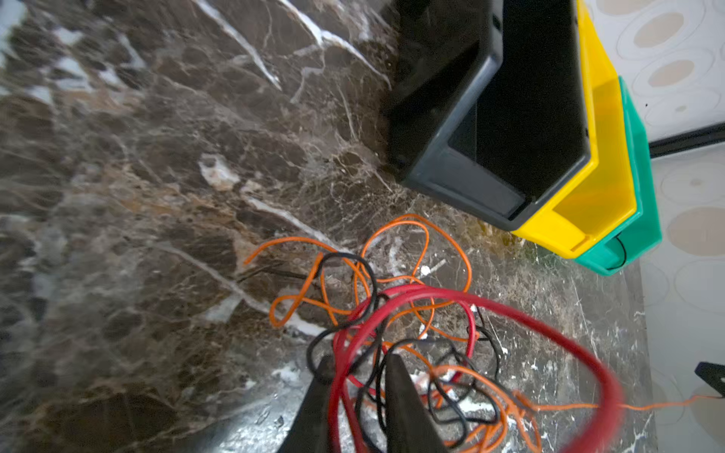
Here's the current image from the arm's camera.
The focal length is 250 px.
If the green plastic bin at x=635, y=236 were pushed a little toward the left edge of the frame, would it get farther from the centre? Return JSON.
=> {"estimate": "no"}
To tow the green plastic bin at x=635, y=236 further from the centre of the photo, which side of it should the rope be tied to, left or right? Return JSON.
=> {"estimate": "right"}
